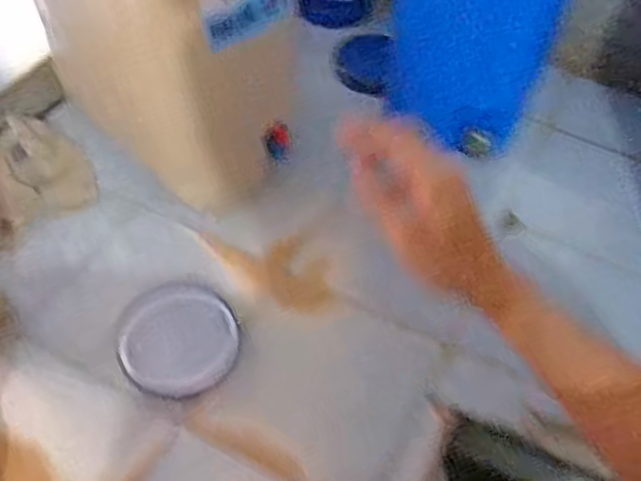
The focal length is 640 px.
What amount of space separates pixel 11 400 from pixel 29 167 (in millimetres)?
287

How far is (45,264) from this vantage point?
0.710 m

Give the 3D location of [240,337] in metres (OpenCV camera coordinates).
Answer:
(-0.082, 0.099, 0.651)

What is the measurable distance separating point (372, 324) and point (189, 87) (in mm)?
301

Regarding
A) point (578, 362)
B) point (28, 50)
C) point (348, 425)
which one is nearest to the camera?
point (578, 362)

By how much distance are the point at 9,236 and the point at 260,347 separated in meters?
0.317

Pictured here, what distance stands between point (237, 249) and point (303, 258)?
76 millimetres

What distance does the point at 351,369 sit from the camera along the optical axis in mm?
655

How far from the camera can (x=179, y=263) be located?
2.333 ft

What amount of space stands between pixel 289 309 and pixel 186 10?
31.1cm

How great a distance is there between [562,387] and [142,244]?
1.576 ft

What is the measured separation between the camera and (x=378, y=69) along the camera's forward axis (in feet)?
2.770

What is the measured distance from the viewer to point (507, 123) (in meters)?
0.816

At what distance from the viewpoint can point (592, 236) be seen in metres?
0.838

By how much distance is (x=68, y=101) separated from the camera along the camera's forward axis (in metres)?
0.832

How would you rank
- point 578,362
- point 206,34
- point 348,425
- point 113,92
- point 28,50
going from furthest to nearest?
1. point 28,50
2. point 113,92
3. point 348,425
4. point 206,34
5. point 578,362

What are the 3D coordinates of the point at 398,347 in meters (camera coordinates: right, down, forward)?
(0.081, 0.111, 0.662)

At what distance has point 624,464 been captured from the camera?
41.8 centimetres

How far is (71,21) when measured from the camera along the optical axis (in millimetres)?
674

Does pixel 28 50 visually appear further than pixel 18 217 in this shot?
Yes

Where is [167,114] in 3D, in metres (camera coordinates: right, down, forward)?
(-0.152, -0.126, 0.640)

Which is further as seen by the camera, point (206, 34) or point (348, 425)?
point (348, 425)
